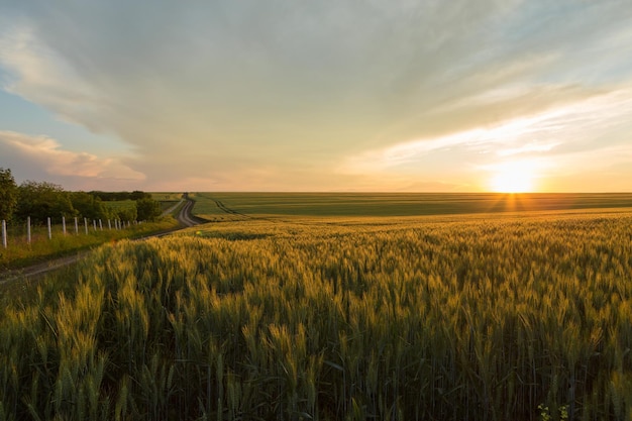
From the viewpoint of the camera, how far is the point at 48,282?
16.6 feet

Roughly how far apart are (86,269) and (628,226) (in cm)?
1625

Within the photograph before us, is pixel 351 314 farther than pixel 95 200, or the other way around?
pixel 95 200

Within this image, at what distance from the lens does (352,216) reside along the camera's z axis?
61438 mm

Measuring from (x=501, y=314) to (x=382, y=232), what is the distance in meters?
11.9

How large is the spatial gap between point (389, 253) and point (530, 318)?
3844 mm

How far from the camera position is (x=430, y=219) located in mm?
41344

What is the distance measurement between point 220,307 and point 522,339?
90.2 inches

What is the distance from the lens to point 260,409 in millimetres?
2301

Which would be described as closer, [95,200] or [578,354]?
[578,354]

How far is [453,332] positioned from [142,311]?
2605 millimetres

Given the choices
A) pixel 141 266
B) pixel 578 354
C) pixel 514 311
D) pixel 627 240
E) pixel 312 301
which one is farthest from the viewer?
pixel 627 240

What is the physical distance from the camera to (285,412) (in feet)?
7.35

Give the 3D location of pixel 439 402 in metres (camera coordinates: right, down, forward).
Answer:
(0.84, 1.30, 2.36)

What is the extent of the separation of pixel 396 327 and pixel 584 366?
1.19m

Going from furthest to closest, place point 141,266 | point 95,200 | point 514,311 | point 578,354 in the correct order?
point 95,200, point 141,266, point 514,311, point 578,354

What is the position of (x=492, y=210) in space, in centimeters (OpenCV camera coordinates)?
(3396, 0, 6719)

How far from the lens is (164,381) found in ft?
7.38

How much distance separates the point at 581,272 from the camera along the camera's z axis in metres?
4.46

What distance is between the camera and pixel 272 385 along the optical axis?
89.4 inches

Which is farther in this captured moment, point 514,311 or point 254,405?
point 514,311

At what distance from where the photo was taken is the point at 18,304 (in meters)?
4.47

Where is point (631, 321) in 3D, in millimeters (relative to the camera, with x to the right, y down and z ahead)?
(2277, 801, 2516)
